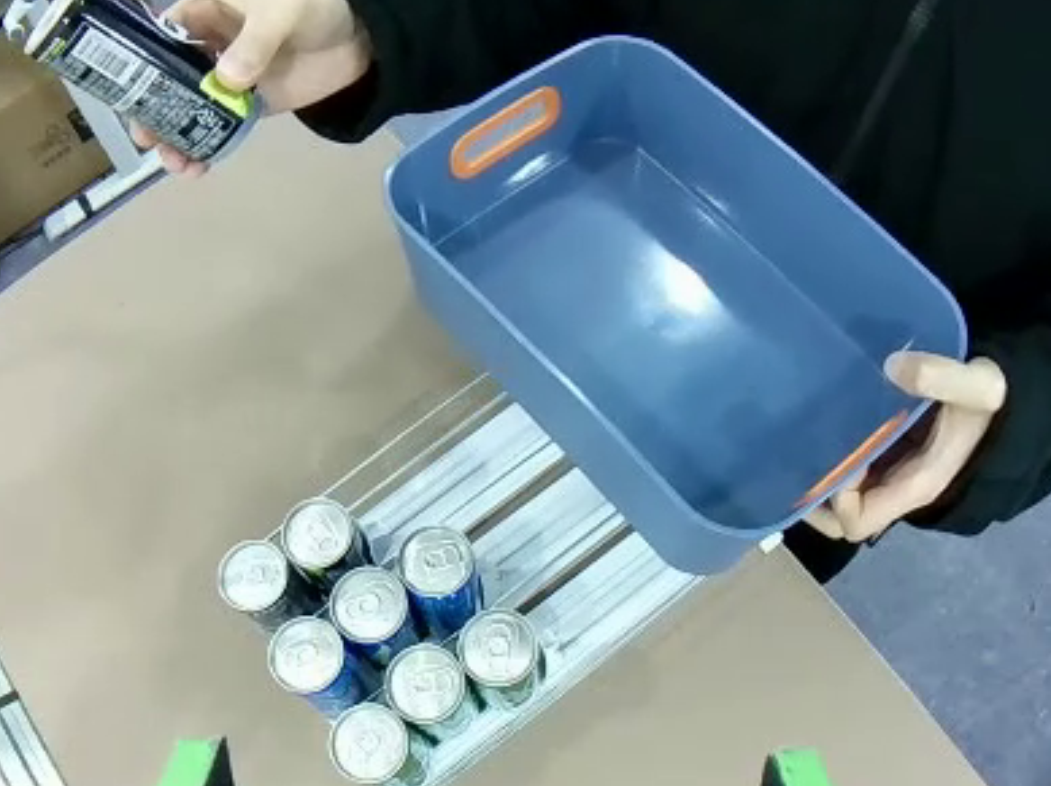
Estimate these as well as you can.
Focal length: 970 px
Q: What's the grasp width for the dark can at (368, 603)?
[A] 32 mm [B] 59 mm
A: B
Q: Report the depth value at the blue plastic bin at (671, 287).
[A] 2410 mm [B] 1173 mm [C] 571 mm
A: C
